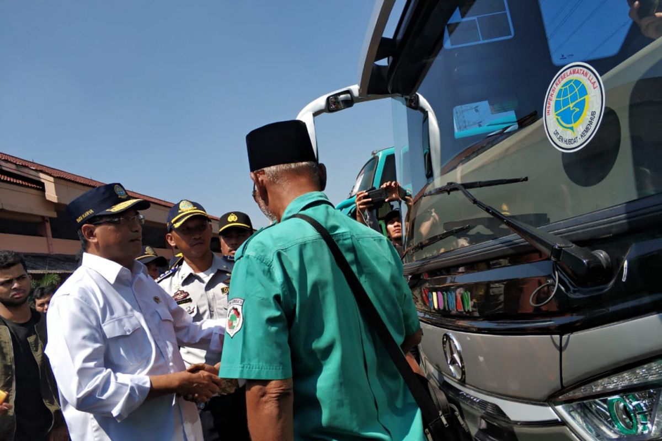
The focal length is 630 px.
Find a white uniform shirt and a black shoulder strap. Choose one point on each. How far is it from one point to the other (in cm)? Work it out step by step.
White uniform shirt: at (199, 299), depth ≈ 269.0 cm
Black shoulder strap: at (378, 325), depth ≈ 147.9 cm
Offset in the image plane ≈ 68.0 cm
Depth offset = 269.0 - 147.9 = 121.1 cm
Straight-line distance = sqrt(offset in the image plane^2 + depth offset^2) = sqrt(68.0^2 + 121.1^2) = 138.9 cm
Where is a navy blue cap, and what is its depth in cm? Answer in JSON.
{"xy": [102, 203], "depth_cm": 200.4}
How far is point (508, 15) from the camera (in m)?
1.826
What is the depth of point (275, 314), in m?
1.381
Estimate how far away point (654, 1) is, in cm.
142.6
